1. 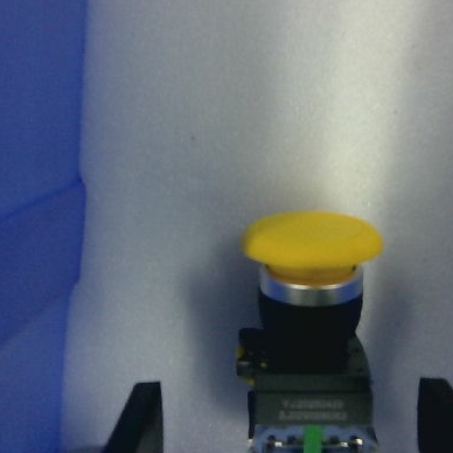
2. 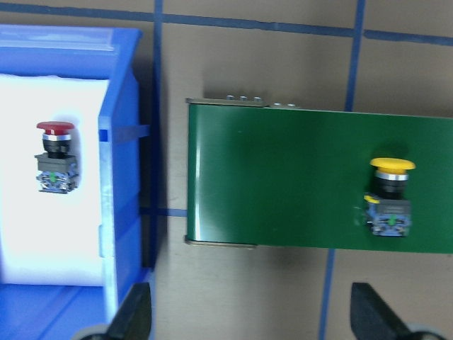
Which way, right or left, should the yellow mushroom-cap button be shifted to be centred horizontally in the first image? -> left
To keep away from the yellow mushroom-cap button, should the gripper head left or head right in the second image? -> left
